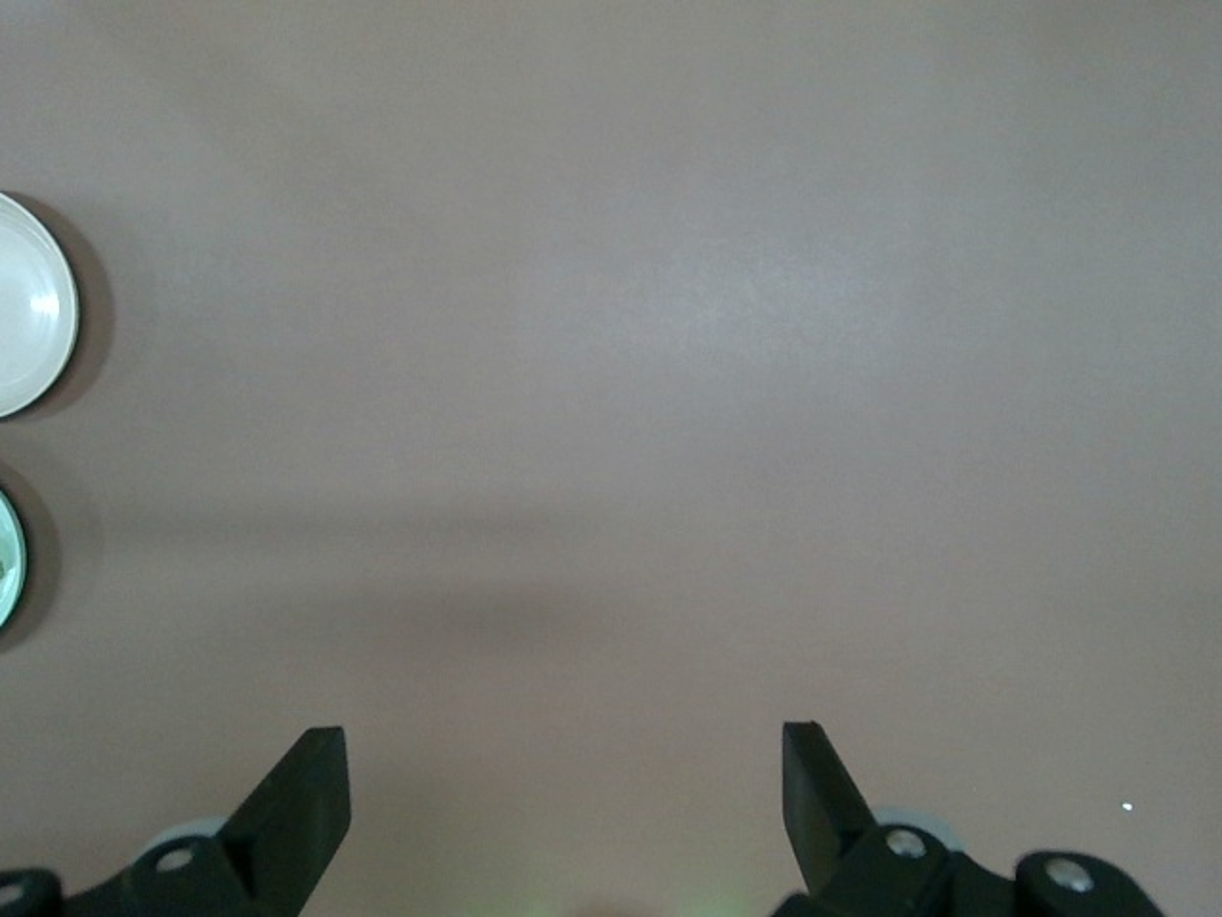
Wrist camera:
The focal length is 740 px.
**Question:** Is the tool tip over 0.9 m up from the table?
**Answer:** No.

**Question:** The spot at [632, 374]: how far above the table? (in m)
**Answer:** 0.000

